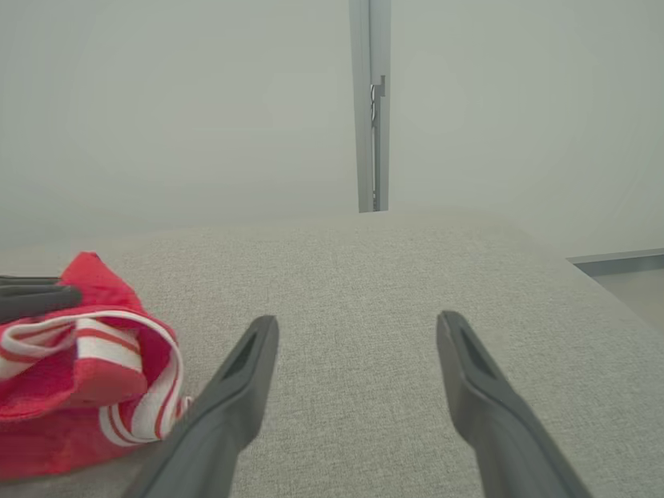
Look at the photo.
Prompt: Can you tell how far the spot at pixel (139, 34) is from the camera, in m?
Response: 0.692 meters from the camera.

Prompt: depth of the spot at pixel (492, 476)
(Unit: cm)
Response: The spot at pixel (492, 476) sits about 6.6 centimeters away.

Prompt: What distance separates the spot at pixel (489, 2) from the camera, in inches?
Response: The spot at pixel (489, 2) sits about 28.1 inches away.

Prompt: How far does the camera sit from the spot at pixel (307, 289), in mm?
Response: The camera is 350 millimeters from the spot at pixel (307, 289).

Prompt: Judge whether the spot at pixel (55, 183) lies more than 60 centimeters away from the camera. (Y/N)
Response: Y.

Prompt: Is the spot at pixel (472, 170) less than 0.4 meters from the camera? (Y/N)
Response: N.

